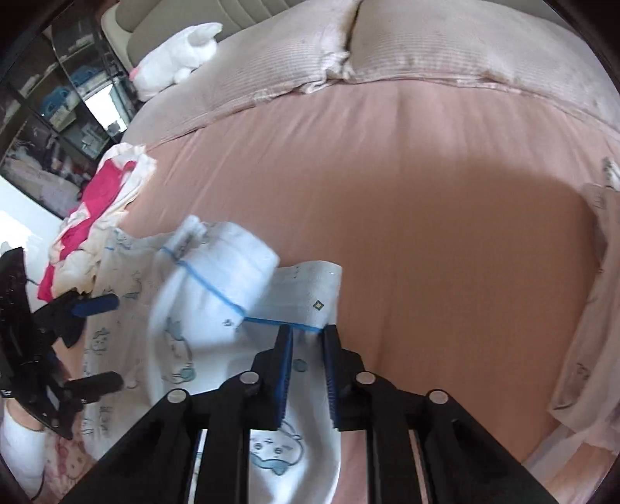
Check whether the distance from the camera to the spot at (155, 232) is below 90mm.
no
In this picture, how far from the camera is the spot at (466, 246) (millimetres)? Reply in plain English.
The estimated depth of the spot at (466, 246) from the camera is 105mm.
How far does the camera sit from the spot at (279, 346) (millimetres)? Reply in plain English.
The estimated depth of the spot at (279, 346) from the camera is 93mm.
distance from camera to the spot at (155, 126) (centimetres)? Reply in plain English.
Relative to the camera, the spot at (155, 126) sits at a depth of 31.0cm.
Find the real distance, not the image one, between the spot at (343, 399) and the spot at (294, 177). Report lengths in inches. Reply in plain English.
The segment joining the spot at (343, 399) and the spot at (294, 177) has a length of 5.4in.
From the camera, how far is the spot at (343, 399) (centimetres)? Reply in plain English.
From the lens, the spot at (343, 399) is about 7.0cm away.
